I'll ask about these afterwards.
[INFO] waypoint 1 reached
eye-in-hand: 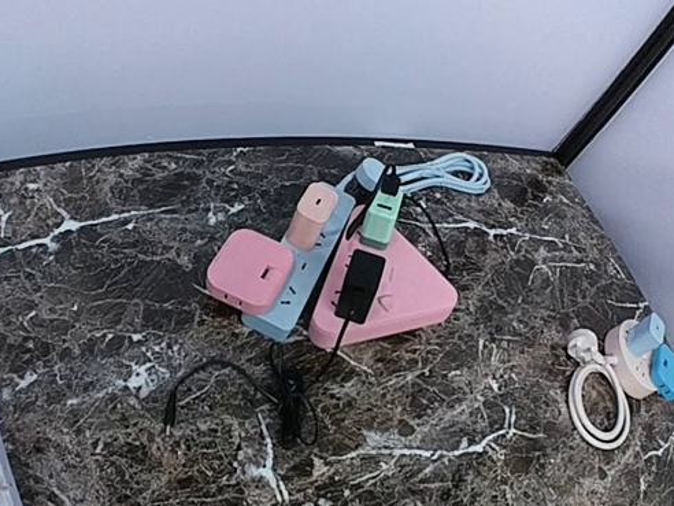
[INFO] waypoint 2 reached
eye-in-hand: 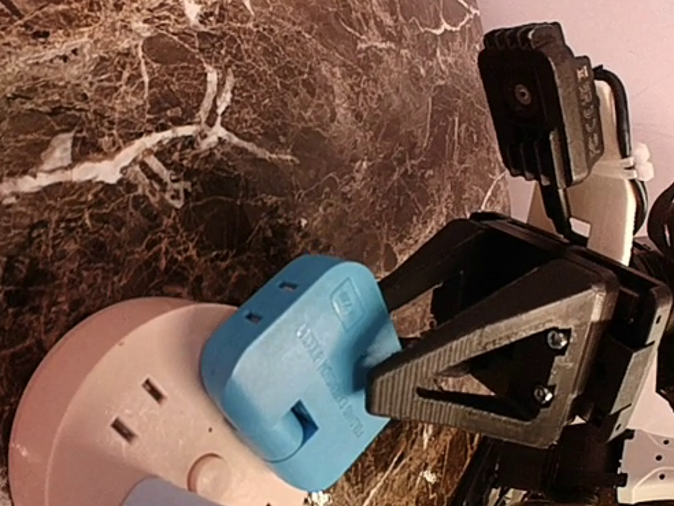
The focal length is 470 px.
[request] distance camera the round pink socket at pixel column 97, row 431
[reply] I'd estimate 98mm.
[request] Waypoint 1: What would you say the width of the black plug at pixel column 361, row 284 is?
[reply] Somewhere near 25mm.
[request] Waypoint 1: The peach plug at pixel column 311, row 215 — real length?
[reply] I'd say 59mm.
